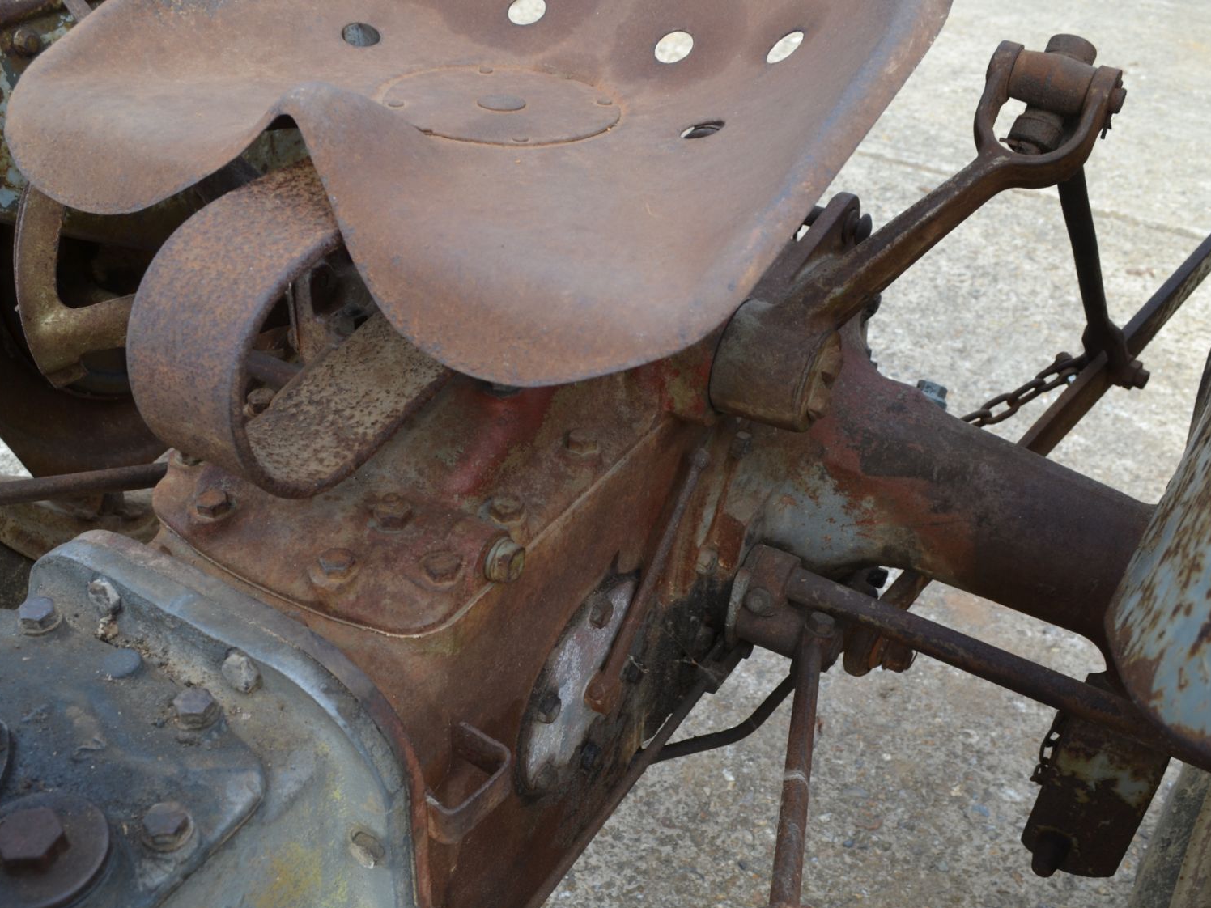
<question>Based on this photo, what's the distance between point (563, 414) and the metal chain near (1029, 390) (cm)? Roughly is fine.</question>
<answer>about 60 cm</answer>
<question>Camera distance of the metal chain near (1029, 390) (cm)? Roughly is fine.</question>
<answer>about 158 cm</answer>
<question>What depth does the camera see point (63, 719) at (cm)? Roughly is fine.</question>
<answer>about 94 cm</answer>
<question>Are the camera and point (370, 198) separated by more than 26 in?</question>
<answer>yes</answer>
